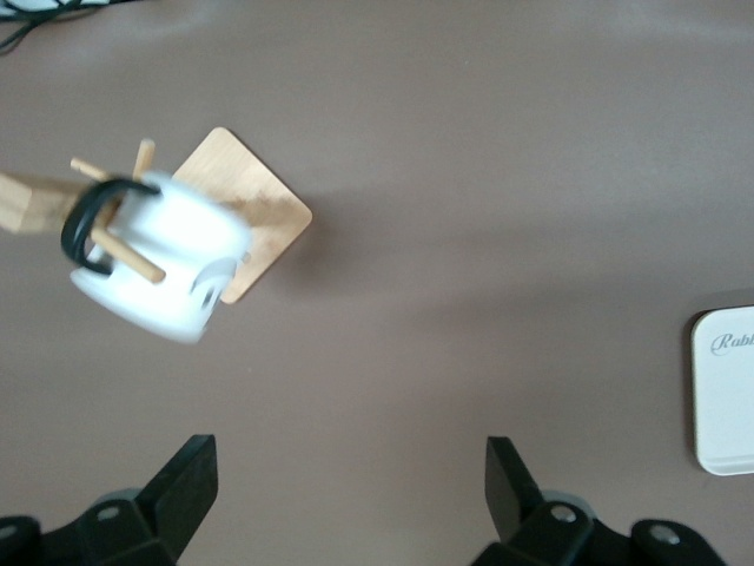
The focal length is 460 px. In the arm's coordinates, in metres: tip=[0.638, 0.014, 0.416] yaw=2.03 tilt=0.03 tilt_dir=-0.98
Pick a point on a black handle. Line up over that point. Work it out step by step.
Black handle: pixel (79, 223)
Spot straight below the gripper: (382, 306)
Offset right in the picture ≈ -0.163 m
Offset up in the picture ≈ 0.093 m
Picture right, in the arm's axes = (cos(yaw), sin(yaw)) = (cos(2.03), sin(2.03)) = (-0.443, 0.896)
Picture up, in the arm's axes = (-sin(yaw), cos(yaw)) = (-0.896, -0.443)
Move = offset right * picture right + offset up * picture up = -0.163 * (-0.443, 0.896) + 0.093 * (-0.896, -0.443) = (-0.011, -0.187) m
New position = tip + move = (0.638, 0.014) + (-0.011, -0.187) = (0.627, -0.173) m
Length of the move = sqrt((-0.011)^2 + (-0.187)^2) = 0.187 m
Already lined up (within 0.02 m)? 0.187 >= 0.02, so no
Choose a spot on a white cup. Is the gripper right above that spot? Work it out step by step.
White cup: pixel (179, 229)
Spot straight below the gripper: (382, 306)
Offset right in the picture ≈ -0.115 m
Offset up in the picture ≈ 0.089 m
Picture right, in the arm's axes = (cos(yaw), sin(yaw)) = (cos(2.03), sin(2.03)) = (-0.443, 0.896)
Picture up, in the arm's axes = (-sin(yaw), cos(yaw)) = (-0.896, -0.443)
Move = offset right * picture right + offset up * picture up = -0.115 * (-0.443, 0.896) + 0.089 * (-0.896, -0.443) = (-0.029, -0.142) m
New position = tip + move = (0.638, 0.014) + (-0.029, -0.142) = (0.609, -0.128) m
Length of the move = sqrt((-0.029)^2 + (-0.142)^2) = 0.145 m
Lined up (within 0.02 m)? 0.145 >= 0.02, so no
